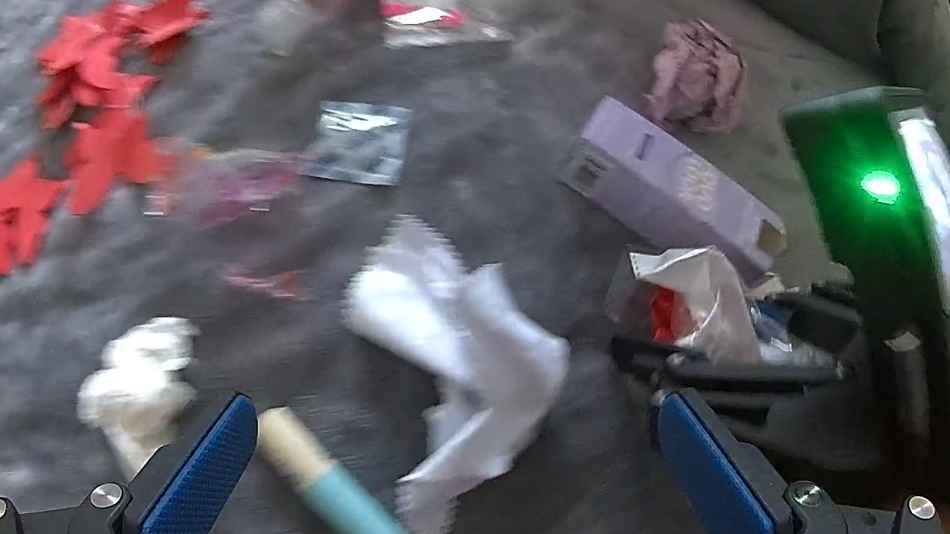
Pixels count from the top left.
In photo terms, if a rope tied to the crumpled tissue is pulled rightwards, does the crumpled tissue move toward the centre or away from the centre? Toward the centre.
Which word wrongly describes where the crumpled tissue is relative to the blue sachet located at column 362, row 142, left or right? Right.
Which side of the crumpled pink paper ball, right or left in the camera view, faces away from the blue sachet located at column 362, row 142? Right.
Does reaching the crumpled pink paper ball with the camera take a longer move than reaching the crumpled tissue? Yes.
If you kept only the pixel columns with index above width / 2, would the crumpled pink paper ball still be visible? Yes.
